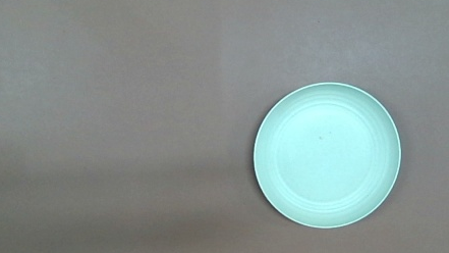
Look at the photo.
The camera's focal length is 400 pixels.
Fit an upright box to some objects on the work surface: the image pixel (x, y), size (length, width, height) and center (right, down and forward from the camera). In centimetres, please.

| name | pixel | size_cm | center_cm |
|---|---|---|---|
| light green plate | [326, 155] | [21.8, 21.7, 1.8] | [15.7, 4.5, 59.9] |

